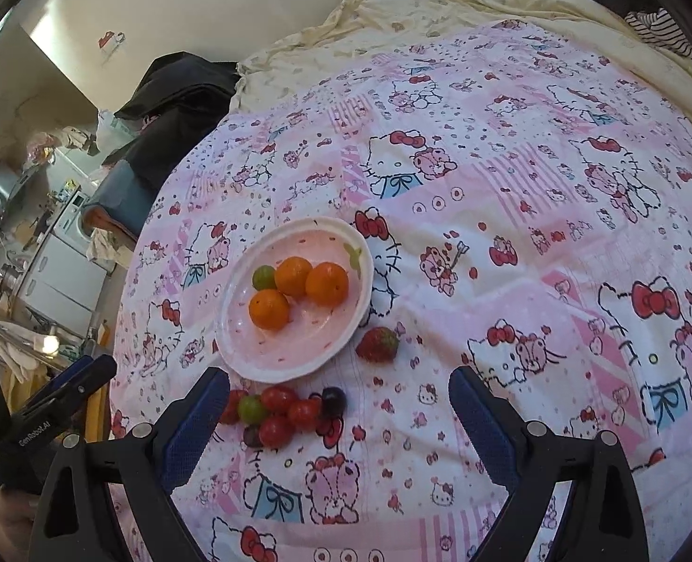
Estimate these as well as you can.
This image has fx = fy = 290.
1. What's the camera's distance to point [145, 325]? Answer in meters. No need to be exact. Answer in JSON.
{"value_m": 0.38}
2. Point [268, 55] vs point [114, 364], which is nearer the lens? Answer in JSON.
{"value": "point [114, 364]"}
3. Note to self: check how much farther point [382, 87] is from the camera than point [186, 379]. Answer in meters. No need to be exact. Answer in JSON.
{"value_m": 0.17}
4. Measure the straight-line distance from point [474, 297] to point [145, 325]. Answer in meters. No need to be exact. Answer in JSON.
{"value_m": 0.46}
